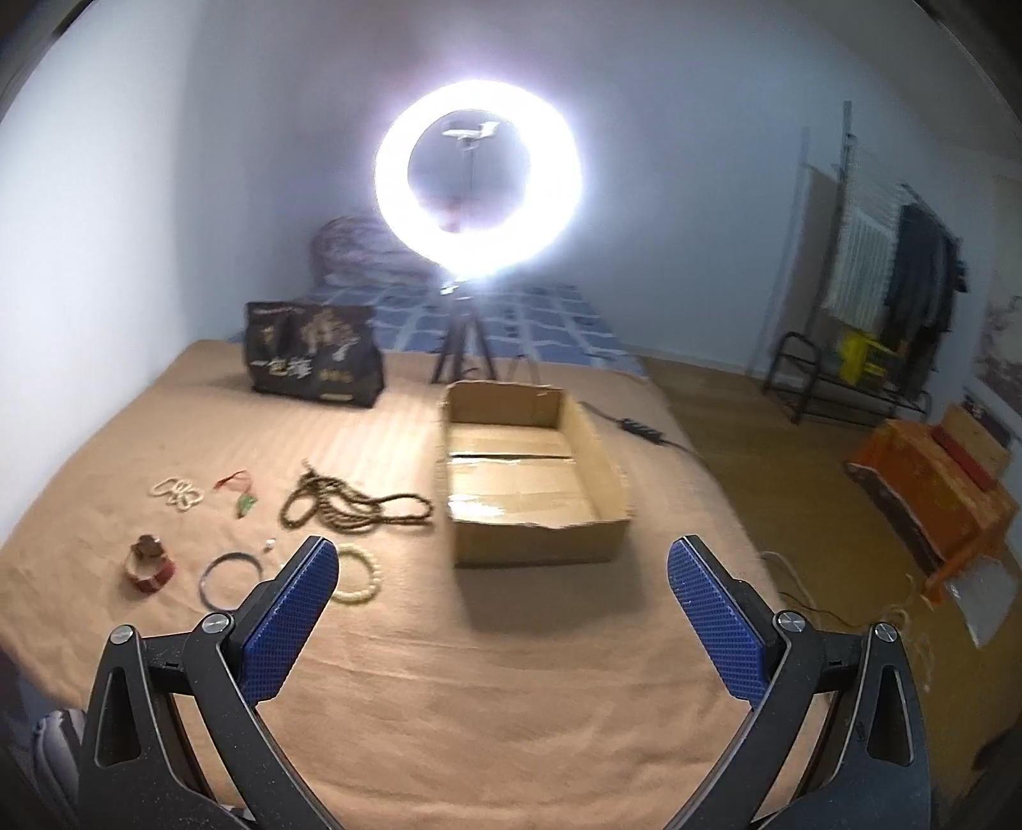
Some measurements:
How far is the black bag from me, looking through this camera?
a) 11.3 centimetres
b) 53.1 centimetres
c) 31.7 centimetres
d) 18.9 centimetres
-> b
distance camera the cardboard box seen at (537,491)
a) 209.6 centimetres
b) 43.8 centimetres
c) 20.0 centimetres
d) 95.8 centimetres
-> b
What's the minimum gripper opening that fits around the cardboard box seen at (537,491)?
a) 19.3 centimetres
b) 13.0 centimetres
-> a
